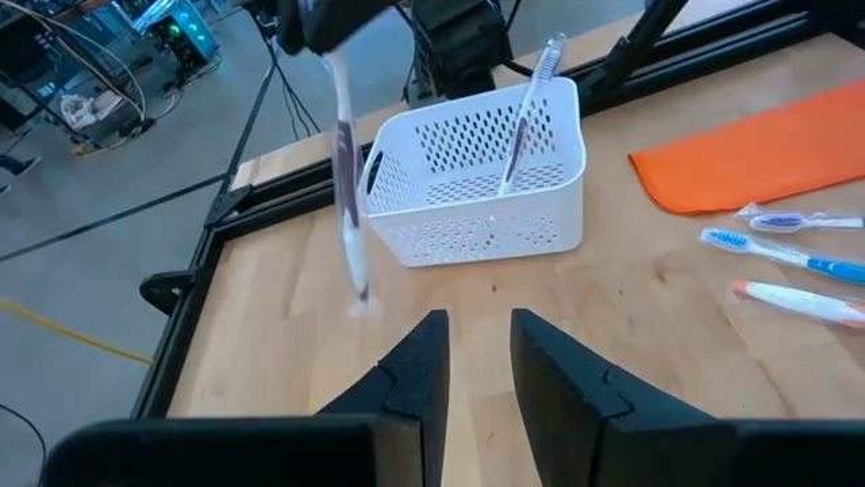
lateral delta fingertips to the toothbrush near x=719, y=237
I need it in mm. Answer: 202 to the right
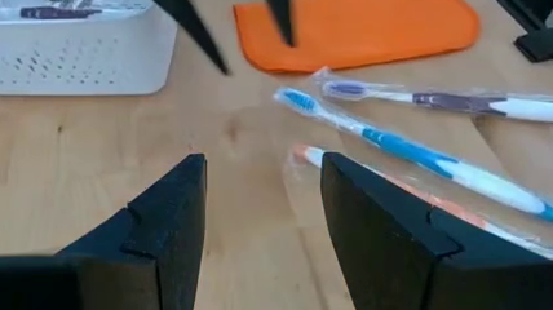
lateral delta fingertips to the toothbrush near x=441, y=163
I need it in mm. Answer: 128 to the right
